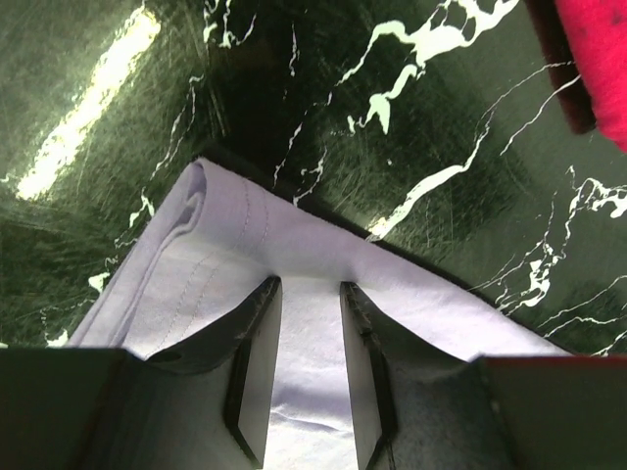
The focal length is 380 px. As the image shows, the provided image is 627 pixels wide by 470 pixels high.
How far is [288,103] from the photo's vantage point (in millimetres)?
118

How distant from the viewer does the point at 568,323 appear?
0.701 feet

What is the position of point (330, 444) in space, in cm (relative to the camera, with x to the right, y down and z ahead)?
(0.9, 11.7, 21.6)

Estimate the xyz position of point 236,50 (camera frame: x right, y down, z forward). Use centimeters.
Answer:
(-2.2, -5.3, 10.8)

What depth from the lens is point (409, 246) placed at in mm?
158

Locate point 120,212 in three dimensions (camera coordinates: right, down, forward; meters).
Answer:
(-0.063, -0.008, 0.124)

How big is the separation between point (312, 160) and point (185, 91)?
44mm

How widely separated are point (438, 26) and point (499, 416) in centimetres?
12.0

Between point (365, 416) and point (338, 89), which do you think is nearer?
point (365, 416)

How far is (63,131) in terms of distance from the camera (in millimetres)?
108

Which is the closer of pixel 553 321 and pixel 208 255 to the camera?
pixel 208 255

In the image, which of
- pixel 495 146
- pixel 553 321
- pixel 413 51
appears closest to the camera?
pixel 413 51

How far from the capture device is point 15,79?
100mm

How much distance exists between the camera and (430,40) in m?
0.118

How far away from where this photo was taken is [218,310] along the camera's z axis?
0.148 meters

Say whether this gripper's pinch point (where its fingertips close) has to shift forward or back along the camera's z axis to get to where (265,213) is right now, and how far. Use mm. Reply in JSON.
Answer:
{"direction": "back", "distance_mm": 20}

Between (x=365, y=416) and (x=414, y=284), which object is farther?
(x=414, y=284)

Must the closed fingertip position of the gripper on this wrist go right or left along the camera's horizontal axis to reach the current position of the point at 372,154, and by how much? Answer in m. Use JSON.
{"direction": "right", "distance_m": 0.022}

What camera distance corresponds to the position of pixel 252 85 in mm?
113

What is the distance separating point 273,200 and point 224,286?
0.039 metres

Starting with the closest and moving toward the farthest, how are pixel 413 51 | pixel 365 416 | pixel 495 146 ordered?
pixel 365 416 → pixel 413 51 → pixel 495 146

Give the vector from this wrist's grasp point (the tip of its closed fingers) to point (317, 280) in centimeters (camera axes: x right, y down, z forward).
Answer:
(0.3, -0.3, 0.3)

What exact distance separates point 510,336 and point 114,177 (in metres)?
0.195

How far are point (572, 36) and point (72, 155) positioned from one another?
159 mm

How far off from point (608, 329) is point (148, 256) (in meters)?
0.257

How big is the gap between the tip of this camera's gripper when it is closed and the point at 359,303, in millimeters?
38

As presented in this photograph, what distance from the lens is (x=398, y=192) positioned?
0.144 metres
